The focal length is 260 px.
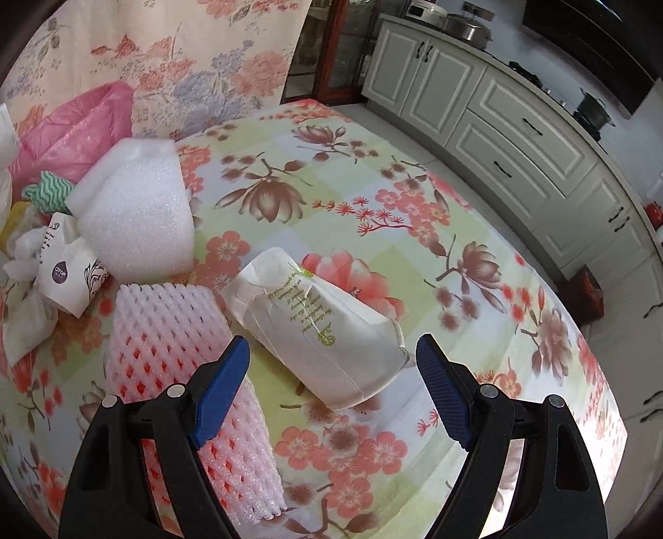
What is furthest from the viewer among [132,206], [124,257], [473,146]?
[473,146]

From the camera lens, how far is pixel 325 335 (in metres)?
0.11

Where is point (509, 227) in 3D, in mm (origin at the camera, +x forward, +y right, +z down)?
(1256, 1065, -282)

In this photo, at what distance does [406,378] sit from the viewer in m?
0.15

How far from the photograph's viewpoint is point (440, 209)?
230 mm

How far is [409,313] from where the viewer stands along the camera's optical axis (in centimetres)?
17.0

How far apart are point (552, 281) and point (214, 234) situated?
1716 mm

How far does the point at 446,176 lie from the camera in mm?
1365

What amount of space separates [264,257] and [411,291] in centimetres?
11.1

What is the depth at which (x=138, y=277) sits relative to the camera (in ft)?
0.45

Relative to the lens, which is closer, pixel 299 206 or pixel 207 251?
pixel 207 251

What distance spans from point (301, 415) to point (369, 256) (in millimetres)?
119

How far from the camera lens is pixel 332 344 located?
4.46 inches

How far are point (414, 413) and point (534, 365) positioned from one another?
5.22 inches

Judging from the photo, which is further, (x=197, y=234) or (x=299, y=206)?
(x=299, y=206)

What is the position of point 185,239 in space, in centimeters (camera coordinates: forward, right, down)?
(13.3, -8.7, -2.0)

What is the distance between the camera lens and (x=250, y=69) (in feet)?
1.27

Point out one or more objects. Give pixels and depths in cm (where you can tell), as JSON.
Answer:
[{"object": "pink foam fruit net", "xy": [182, 357]}, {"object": "flattened paper cup", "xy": [319, 328], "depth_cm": 11.5}]
